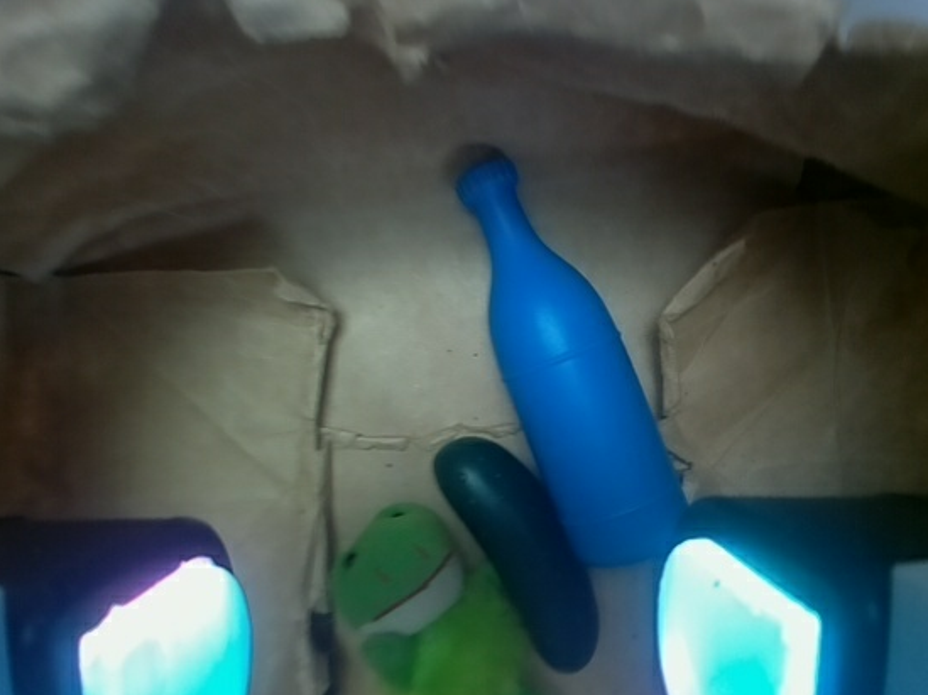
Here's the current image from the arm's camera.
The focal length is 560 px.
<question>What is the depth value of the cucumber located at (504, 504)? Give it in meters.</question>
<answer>About 0.146 meters</answer>
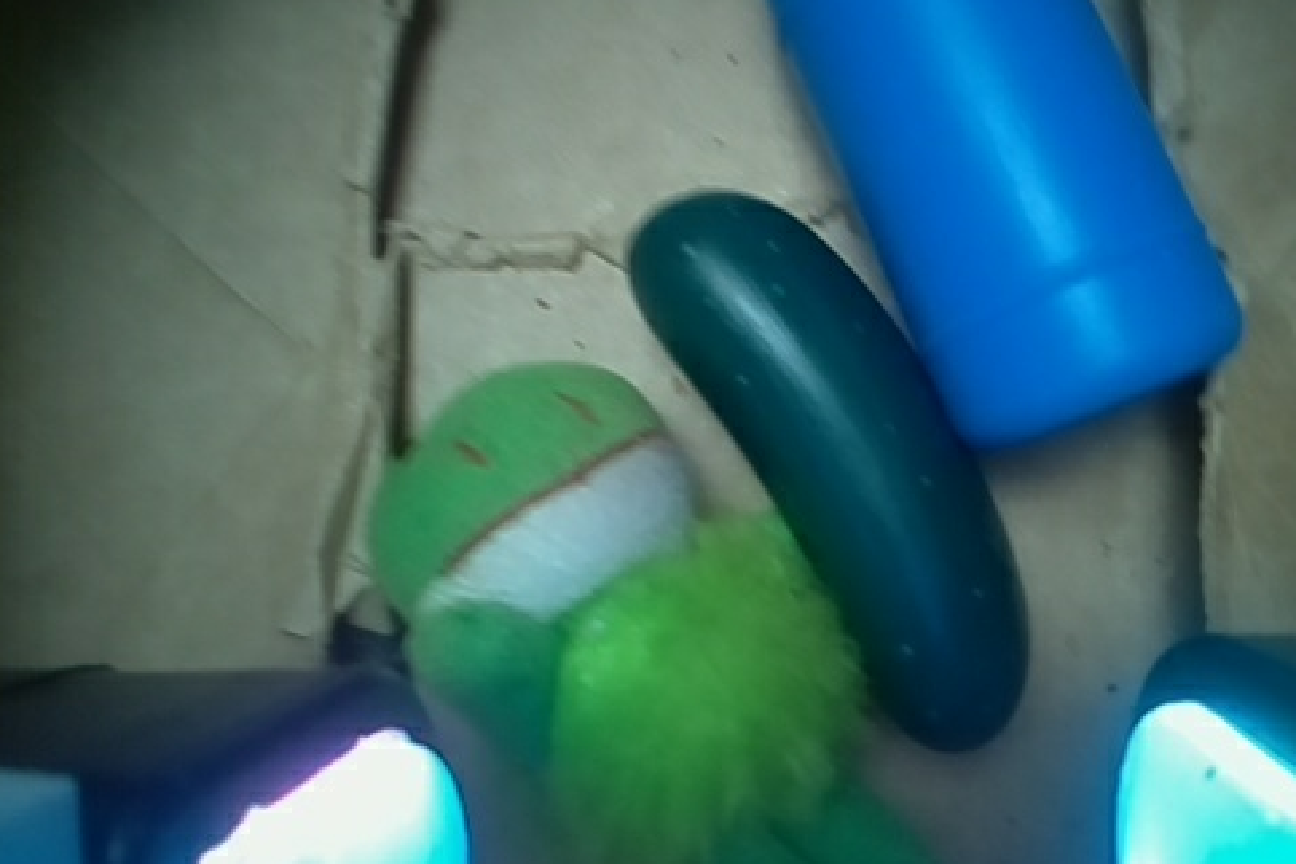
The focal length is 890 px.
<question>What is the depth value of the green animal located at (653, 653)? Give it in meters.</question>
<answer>About 0.085 meters</answer>
